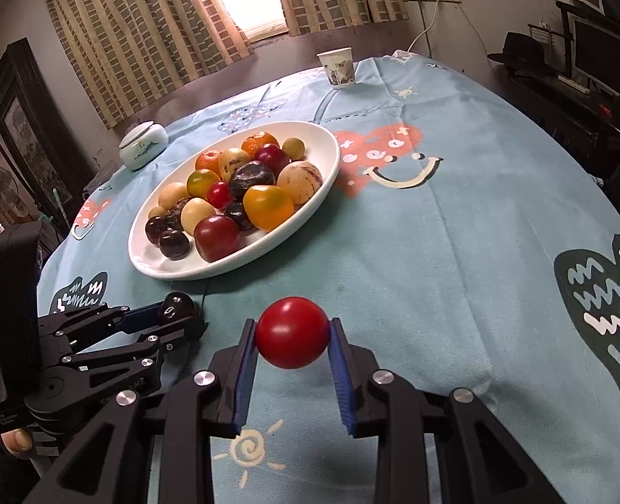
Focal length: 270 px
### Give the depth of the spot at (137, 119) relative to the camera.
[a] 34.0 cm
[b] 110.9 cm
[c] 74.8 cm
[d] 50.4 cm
b

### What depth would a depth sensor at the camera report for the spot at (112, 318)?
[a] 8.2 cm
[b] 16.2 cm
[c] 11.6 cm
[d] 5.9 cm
b

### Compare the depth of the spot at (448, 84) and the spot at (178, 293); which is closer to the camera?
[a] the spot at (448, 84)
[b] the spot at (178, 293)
b

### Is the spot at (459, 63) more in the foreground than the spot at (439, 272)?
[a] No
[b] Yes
a

